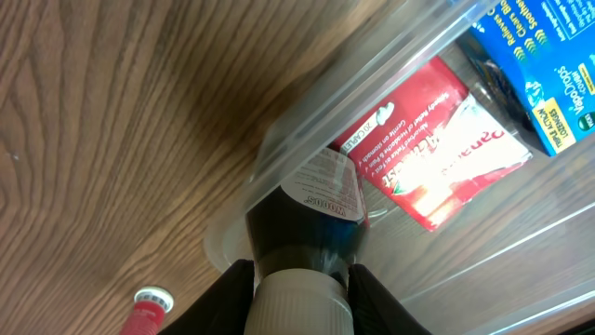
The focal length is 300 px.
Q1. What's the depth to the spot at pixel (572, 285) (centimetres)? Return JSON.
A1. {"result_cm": 26.6}

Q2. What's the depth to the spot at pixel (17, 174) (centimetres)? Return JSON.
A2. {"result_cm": 21.6}

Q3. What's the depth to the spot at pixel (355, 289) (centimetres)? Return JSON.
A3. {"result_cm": 7.8}

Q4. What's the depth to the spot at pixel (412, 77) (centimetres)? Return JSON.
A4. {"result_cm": 14.9}

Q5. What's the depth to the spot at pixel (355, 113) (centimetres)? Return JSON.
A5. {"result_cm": 15.8}

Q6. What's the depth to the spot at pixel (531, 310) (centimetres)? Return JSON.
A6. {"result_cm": 28.5}

